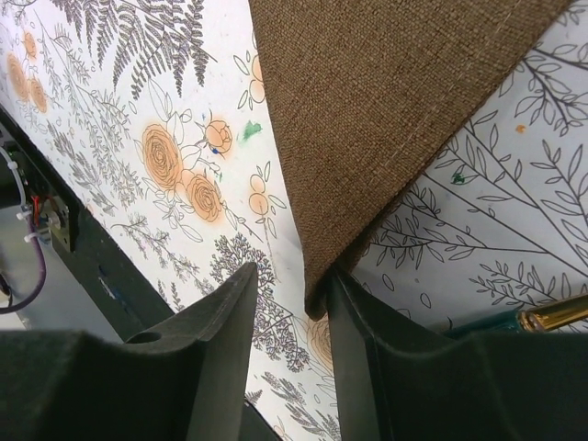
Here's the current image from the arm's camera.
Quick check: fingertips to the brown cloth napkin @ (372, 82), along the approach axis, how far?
around 29 mm

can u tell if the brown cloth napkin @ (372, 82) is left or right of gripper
right

